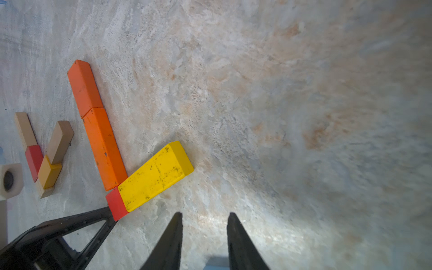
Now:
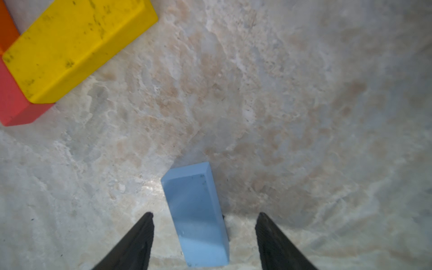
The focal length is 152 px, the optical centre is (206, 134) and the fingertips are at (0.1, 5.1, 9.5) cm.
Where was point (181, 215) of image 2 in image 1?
out of view
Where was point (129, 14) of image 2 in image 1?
[176, 178]
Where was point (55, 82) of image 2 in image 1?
[140, 205]
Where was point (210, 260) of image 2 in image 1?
out of view
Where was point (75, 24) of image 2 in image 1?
[150, 179]
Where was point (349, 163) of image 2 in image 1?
out of view
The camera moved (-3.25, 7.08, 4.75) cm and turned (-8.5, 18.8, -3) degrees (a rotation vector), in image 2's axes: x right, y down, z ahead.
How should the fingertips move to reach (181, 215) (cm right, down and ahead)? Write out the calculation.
In image 1: out of view, so can't triangulate
Depth by eye ~ 9.4 cm
Right of the camera ~ -1.5 cm
Down from the camera ~ 4.7 cm
From the fingertips = (right, down, depth) - fingertips = (-1.5, 4.7, 9.4) - (0.1, 5.1, 9.5) = (-1.6, -0.4, -0.1) cm
If I closed now, would that point be between the fingertips? yes
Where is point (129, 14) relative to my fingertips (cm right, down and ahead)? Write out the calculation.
In image 1: (176, 178)
Lens distortion: small, but non-square pixels can throw off triangulation
Depth by eye ~ 7.5 cm
Right of the camera ~ -3.8 cm
Down from the camera ~ -5.6 cm
From the fingertips = (right, down, depth) - fingertips = (-3.8, -5.6, 7.5) - (0.1, 5.1, 9.5) = (-3.9, -10.7, -2.0) cm
If I closed now, would that point be between the fingertips? no
